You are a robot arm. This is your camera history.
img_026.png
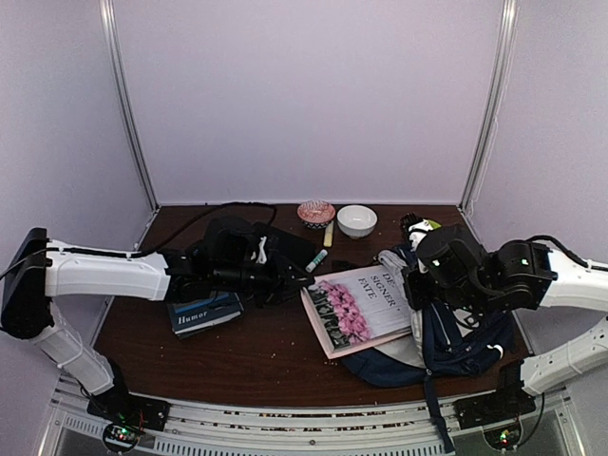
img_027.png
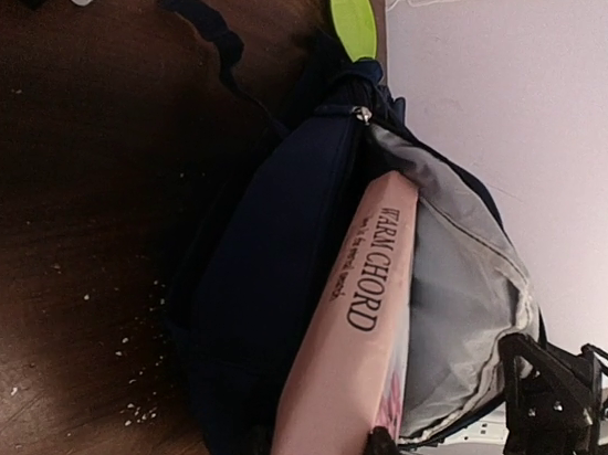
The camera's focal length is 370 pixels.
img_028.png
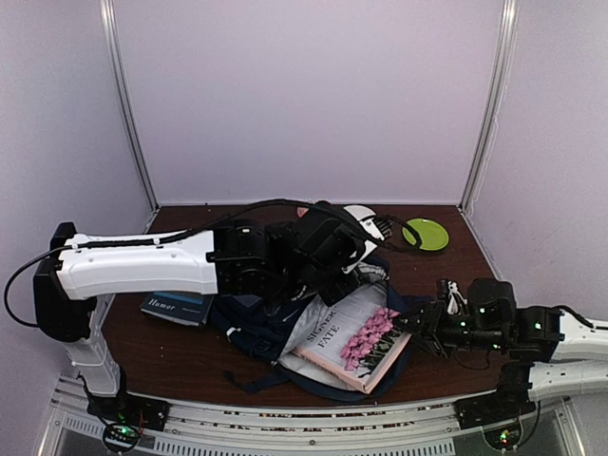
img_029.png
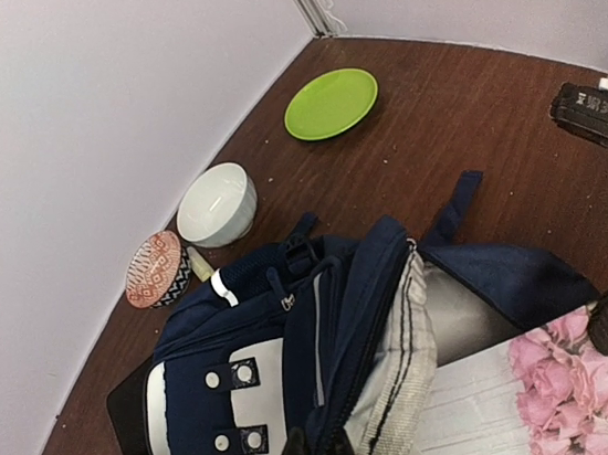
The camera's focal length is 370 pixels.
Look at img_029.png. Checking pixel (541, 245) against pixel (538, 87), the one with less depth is pixel (541, 245).
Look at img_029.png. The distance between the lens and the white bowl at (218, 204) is 48.2 cm.
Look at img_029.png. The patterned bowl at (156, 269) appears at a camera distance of 53.5 cm.
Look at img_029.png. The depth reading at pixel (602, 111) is 13.5 cm.
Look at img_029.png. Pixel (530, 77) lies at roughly 40.9 cm from the camera.
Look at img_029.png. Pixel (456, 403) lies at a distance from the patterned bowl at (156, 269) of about 46.9 cm.
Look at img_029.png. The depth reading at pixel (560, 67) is 39.3 cm.
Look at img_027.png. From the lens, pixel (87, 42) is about 18.2 cm away.
